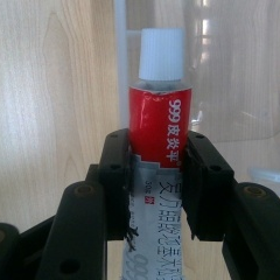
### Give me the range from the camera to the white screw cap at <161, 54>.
It's 8.3 centimetres away.

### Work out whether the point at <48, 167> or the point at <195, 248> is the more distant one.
Looks like the point at <195, 248>.

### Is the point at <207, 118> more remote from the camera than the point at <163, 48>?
Yes

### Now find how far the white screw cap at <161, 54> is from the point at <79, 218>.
I get 5.6 centimetres.

